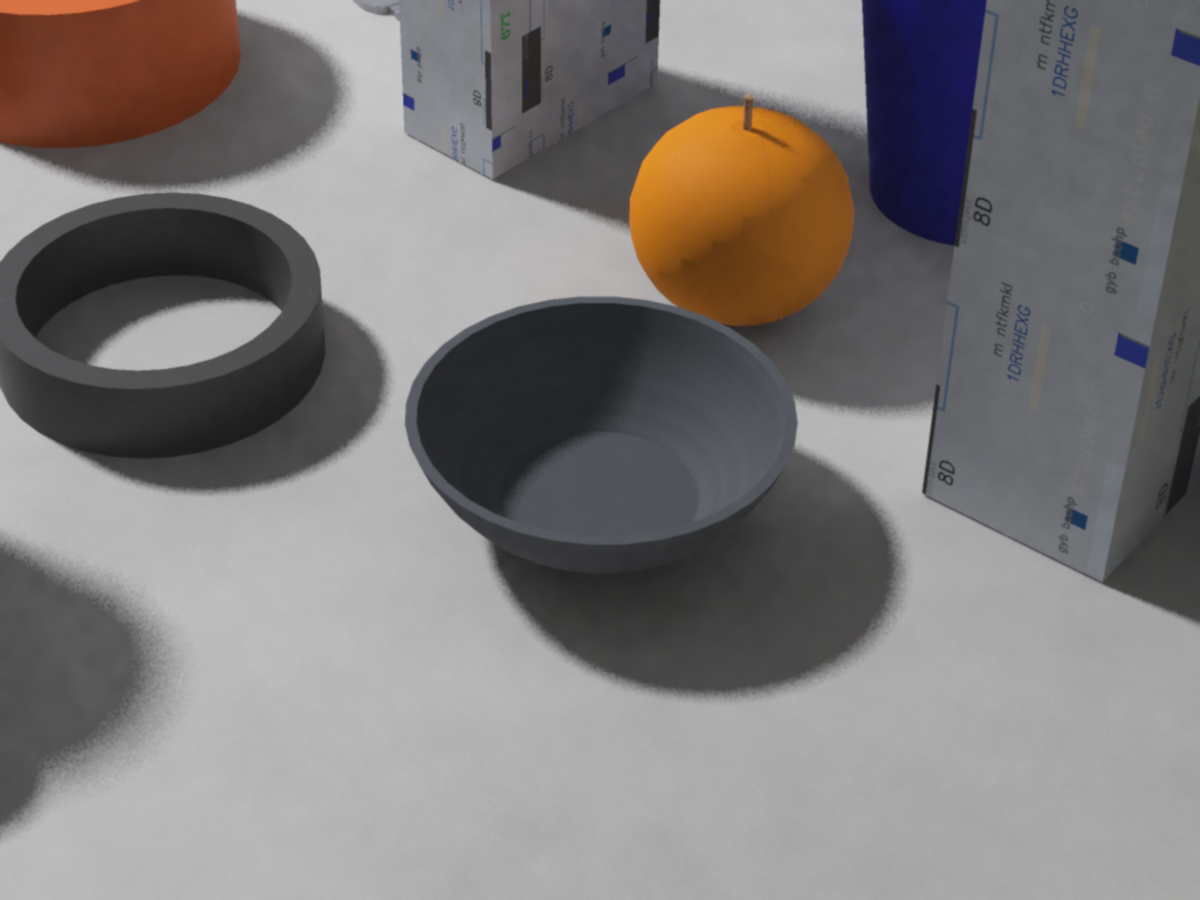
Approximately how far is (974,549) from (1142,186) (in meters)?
0.121

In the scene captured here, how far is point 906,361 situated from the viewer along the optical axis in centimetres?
71.0

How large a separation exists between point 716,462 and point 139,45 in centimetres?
24.3

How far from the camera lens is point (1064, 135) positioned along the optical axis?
575 millimetres

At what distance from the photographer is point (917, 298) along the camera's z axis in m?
0.734

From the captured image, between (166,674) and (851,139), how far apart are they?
307 millimetres

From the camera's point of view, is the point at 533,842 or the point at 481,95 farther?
the point at 481,95

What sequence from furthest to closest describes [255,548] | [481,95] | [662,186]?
[481,95], [662,186], [255,548]

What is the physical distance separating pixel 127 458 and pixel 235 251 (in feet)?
0.273

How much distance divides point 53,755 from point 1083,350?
0.265 m

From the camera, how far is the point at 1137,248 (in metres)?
0.578

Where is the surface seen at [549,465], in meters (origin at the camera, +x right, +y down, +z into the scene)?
(-0.014, 0.004, 0.666)

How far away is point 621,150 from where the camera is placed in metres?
0.792

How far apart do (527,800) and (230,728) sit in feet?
0.245

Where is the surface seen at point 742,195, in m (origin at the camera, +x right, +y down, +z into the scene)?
(0.039, -0.070, 0.681)

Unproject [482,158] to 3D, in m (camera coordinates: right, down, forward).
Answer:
(-0.037, -0.091, 0.775)

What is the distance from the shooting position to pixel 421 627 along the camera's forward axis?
624mm

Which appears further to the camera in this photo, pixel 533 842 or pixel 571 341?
pixel 571 341

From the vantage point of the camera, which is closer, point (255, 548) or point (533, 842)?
point (533, 842)

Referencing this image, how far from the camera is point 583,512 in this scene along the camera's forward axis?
25.67 inches

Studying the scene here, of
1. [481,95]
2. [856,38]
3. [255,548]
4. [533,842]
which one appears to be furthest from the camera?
[856,38]

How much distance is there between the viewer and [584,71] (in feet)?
2.584

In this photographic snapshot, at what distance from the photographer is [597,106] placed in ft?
2.630
